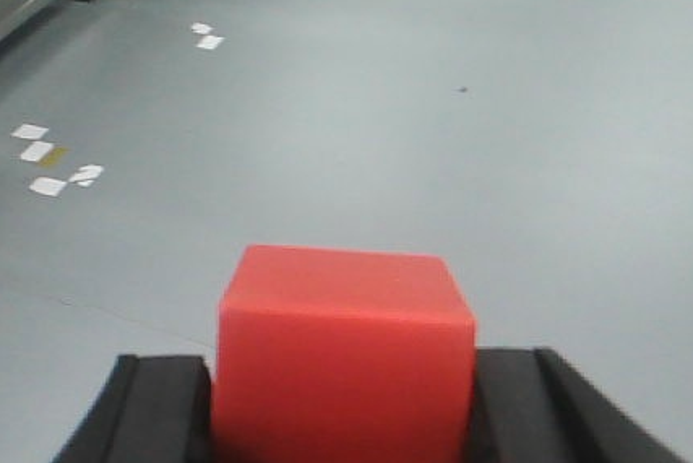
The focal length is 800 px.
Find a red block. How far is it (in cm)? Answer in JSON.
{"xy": [346, 413], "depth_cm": 11.1}
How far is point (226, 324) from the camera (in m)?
0.109
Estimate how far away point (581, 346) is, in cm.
125.0
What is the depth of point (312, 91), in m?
1.857
